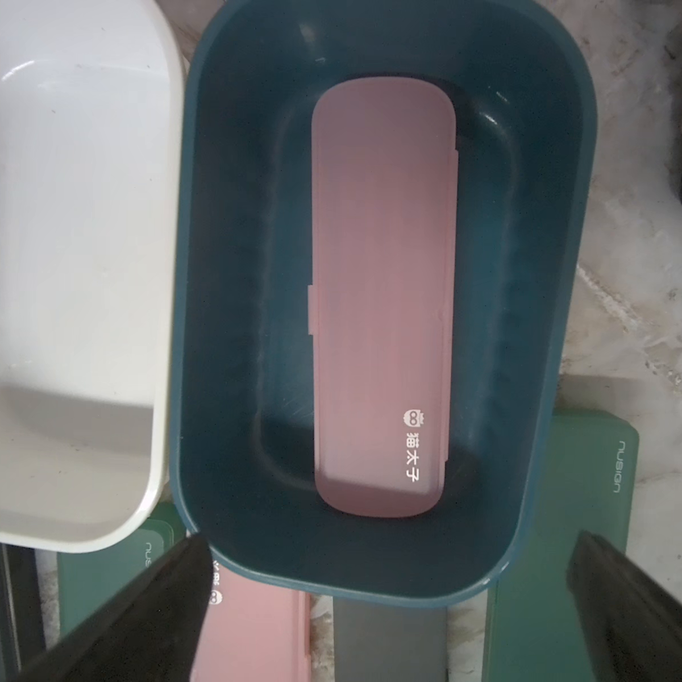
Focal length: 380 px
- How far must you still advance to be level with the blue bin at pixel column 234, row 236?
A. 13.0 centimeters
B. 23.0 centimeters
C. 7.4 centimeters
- A.
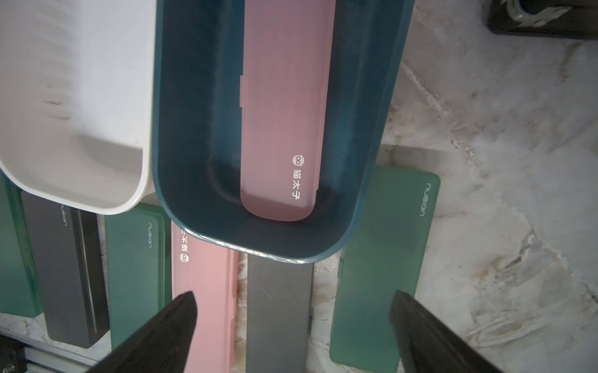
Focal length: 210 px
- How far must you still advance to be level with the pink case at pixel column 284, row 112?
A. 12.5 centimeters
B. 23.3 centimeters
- A.
